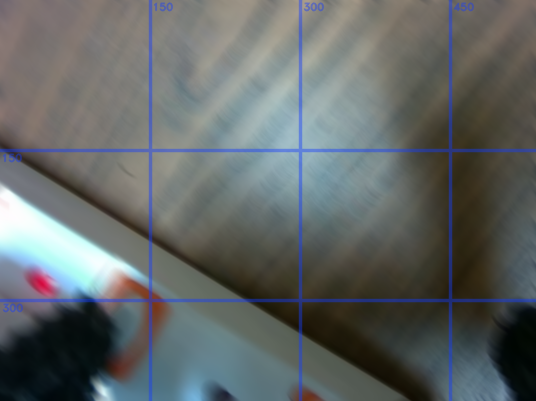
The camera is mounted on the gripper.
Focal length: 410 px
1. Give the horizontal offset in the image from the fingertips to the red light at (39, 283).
left 7.0 centimetres
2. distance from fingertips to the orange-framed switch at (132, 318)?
4.6 centimetres
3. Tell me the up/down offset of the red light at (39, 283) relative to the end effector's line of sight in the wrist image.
up 0.3 centimetres
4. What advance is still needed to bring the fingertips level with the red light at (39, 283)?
1.0 centimetres
